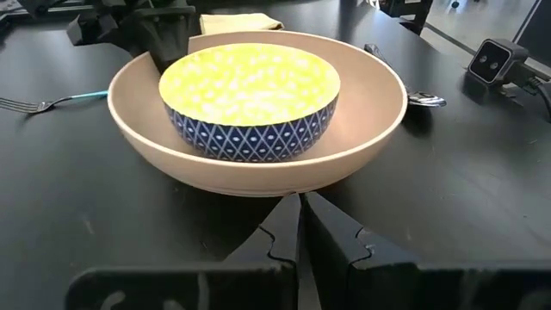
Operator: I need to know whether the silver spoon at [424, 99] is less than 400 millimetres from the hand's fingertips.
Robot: yes
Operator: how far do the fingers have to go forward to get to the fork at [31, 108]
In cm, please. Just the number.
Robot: 24.9
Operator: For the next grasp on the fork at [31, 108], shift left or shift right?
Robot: left
